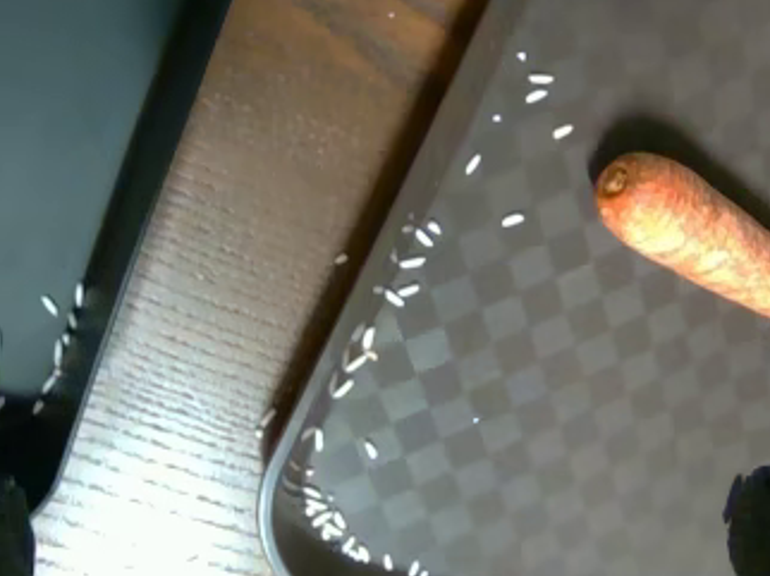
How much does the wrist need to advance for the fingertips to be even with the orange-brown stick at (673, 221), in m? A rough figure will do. 0.12
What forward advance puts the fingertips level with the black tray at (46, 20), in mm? 120
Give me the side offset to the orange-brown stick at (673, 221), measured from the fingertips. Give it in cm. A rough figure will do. right by 8
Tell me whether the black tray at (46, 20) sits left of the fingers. yes
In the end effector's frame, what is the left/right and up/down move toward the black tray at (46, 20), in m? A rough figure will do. left by 0.08, then up by 0.04
